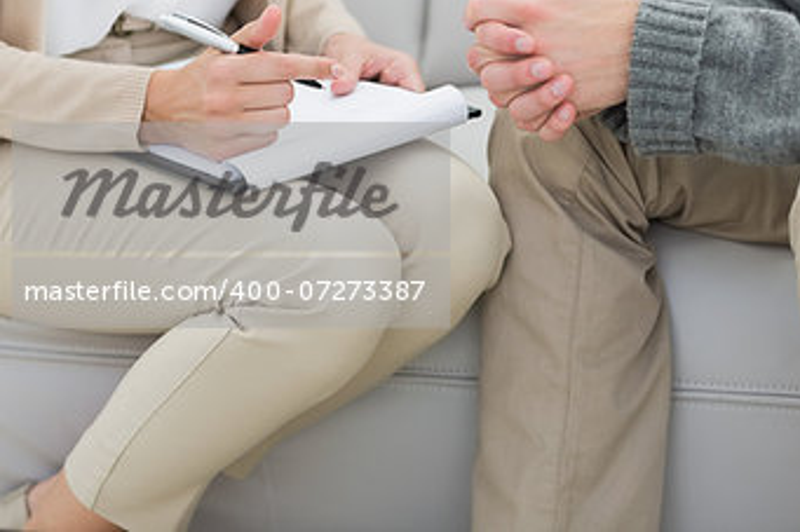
The pen at pixel <209, 36> is how far from the camera? A rough figure will do.
The pen at pixel <209, 36> lies at roughly 1.5 metres from the camera.
